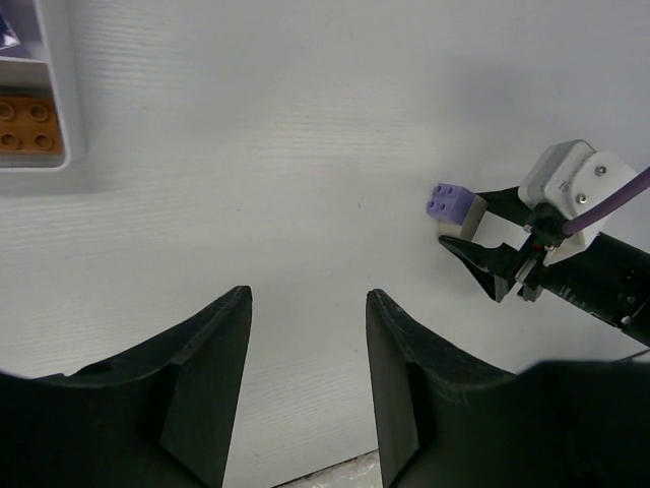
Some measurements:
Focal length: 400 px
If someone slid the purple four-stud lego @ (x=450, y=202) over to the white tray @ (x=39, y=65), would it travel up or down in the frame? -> up
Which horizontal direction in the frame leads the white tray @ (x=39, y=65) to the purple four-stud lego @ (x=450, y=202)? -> right
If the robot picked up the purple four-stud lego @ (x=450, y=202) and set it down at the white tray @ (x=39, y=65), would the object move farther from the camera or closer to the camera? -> closer
